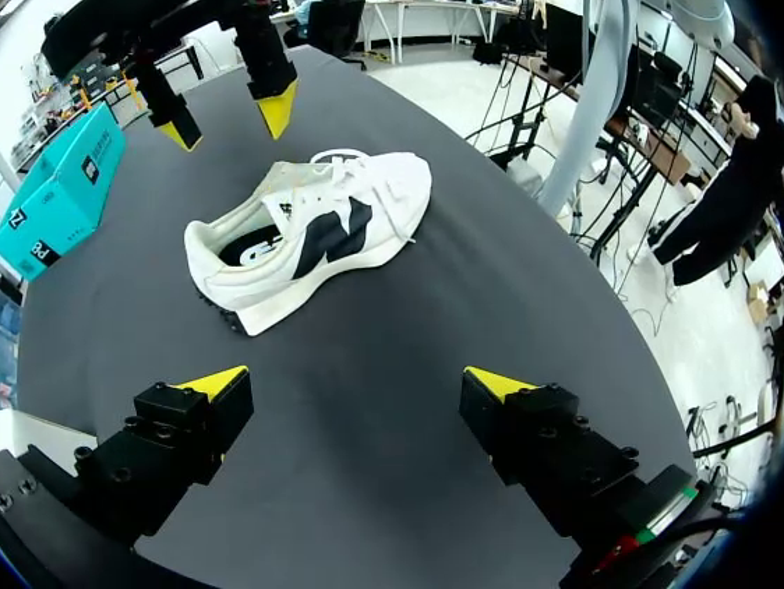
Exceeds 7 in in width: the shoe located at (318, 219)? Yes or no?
no
